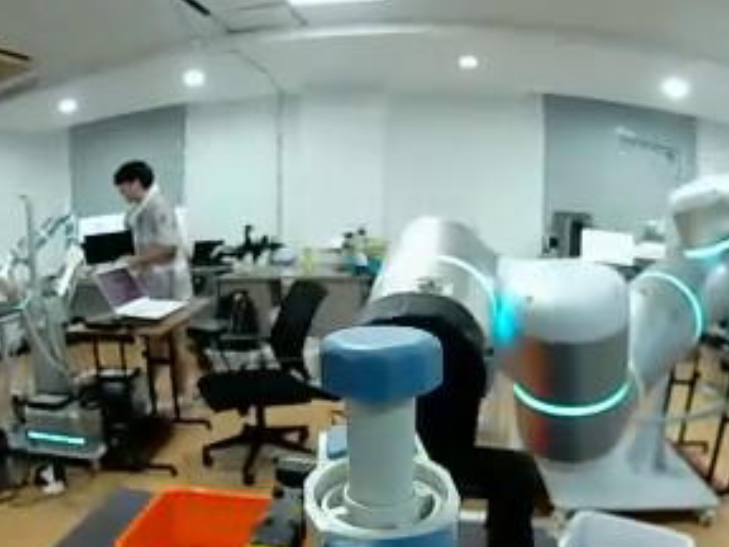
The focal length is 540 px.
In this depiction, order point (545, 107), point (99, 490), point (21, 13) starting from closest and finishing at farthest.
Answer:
point (99, 490) < point (21, 13) < point (545, 107)

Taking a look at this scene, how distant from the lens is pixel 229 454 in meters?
2.583

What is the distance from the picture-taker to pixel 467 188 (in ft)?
17.046

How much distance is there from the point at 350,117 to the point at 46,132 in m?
3.648

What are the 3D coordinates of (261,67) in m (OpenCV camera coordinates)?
(-0.875, -1.825, 4.392)

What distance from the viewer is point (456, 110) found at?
514.0cm

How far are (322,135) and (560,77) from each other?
228.9 cm

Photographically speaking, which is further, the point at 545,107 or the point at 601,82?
the point at 545,107

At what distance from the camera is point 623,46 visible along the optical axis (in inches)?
132.02

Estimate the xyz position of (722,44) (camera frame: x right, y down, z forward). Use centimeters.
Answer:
(247.6, -179.3, 297.9)

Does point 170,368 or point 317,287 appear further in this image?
point 170,368

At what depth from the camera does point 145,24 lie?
324.9 centimetres

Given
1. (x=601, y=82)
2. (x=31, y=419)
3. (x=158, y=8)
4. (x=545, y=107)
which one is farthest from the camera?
(x=545, y=107)

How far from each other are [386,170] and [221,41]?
7.084 ft

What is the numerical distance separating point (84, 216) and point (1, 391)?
2.814 metres

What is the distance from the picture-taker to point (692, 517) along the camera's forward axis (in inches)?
73.70

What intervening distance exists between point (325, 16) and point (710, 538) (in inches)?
150.32

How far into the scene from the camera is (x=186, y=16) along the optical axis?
10.645 feet

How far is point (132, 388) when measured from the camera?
256.6 cm

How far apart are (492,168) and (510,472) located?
5.185 m

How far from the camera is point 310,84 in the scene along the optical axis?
200.54 inches

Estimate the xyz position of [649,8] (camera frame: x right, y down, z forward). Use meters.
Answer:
(1.747, -1.788, 2.792)

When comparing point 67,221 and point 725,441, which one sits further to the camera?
point 67,221
